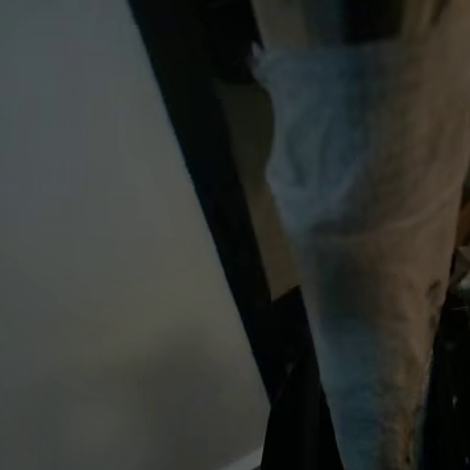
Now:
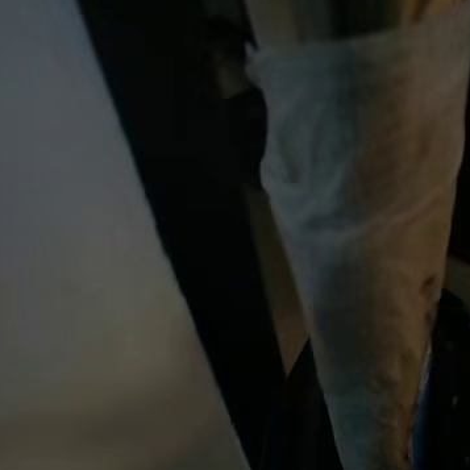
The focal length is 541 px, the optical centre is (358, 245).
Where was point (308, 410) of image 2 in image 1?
on the gripper
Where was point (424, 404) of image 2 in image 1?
on the gripper
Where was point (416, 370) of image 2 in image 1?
on the gripper
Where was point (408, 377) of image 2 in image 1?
on the gripper
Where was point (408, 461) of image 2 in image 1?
on the gripper
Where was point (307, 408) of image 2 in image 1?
on the gripper
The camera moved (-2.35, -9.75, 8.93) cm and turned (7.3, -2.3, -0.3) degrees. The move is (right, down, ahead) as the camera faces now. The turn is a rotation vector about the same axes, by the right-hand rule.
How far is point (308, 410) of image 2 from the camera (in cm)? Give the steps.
Same point in image 1: it moves with the camera, so can't triangulate
Estimated depth: about 6.9 cm
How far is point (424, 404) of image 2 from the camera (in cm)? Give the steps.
Same point in image 1: it moves with the camera, so can't triangulate
Estimated depth: about 7.2 cm
